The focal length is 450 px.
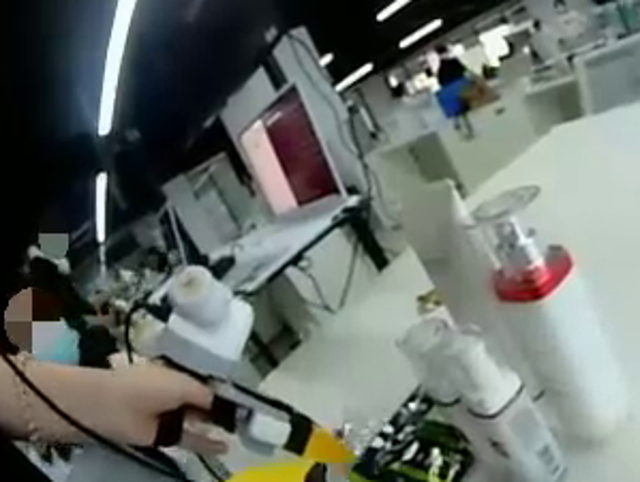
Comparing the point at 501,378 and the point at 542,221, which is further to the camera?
the point at 542,221

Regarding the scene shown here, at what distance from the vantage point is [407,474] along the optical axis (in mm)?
307

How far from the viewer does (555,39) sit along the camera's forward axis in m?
4.574

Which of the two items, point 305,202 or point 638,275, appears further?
point 305,202

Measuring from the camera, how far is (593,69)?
1497mm

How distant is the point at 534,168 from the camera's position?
870mm

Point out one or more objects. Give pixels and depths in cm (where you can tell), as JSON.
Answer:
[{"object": "red band", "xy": [536, 277]}, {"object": "green sachet", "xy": [420, 455], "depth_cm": 31.7}]

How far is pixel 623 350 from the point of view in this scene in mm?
277

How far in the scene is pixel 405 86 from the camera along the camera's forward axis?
5304mm

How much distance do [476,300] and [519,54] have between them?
555.2 centimetres

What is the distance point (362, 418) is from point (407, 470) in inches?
4.49

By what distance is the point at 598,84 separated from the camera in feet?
5.003

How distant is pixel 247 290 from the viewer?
2.379 ft

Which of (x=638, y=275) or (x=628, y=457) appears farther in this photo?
(x=638, y=275)

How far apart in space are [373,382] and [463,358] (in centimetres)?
28.7

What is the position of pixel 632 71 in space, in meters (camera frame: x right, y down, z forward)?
(1.264, -0.765, 1.492)

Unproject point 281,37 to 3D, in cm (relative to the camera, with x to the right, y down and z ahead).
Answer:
(-7.9, -30.7, 65.1)

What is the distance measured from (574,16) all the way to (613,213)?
5.351 m
